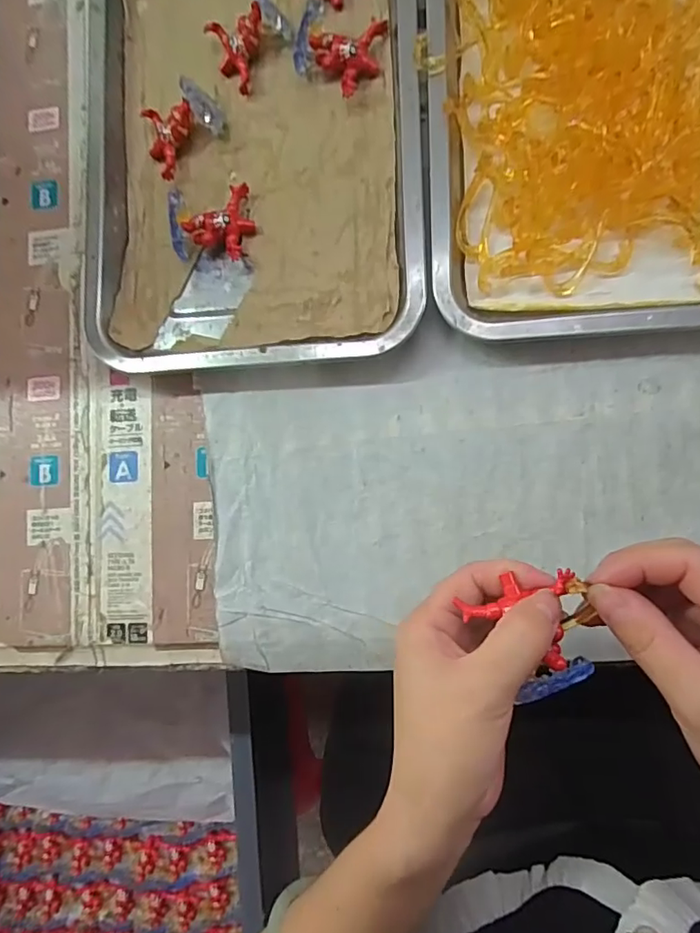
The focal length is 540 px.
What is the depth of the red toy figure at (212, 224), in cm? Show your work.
Endpoints: (178, 224), (256, 224)
Physical span ~ 4.9 cm
Span in the image = 256 - 178 = 78 px
Depth = focal length * physical span / span in the image = 540 * 4.9 / 78 = 33.9 cm
